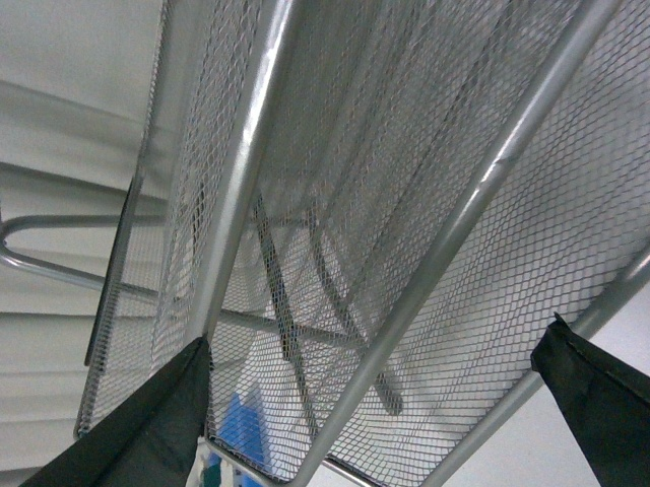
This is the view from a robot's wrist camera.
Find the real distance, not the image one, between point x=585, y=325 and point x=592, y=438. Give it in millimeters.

Approximately 29 mm.

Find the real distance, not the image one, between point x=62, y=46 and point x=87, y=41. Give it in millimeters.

Approximately 20 mm.

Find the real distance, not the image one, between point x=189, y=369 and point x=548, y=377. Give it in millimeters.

Approximately 85 mm.

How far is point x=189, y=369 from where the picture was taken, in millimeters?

Somewhere near 86 mm.

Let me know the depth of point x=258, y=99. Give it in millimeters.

80 mm, roughly.

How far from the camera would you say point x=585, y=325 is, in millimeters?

Approximately 102 mm.

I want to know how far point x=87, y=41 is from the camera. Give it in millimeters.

Around 329 mm.

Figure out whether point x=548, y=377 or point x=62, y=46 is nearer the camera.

I'd say point x=548, y=377.

